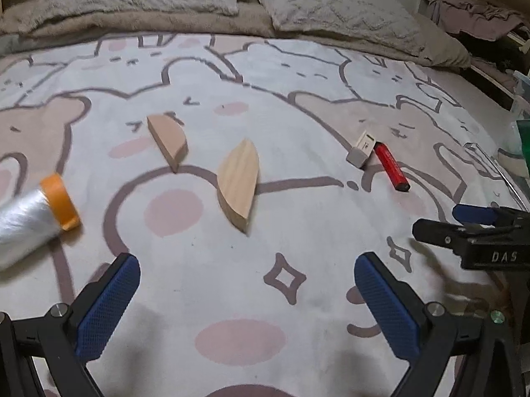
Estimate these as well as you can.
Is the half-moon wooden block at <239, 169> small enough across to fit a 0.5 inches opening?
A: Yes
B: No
B
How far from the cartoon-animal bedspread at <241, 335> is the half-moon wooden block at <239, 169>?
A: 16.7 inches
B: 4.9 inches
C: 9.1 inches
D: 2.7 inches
B
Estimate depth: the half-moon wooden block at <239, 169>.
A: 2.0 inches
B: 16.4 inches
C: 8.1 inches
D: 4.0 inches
C
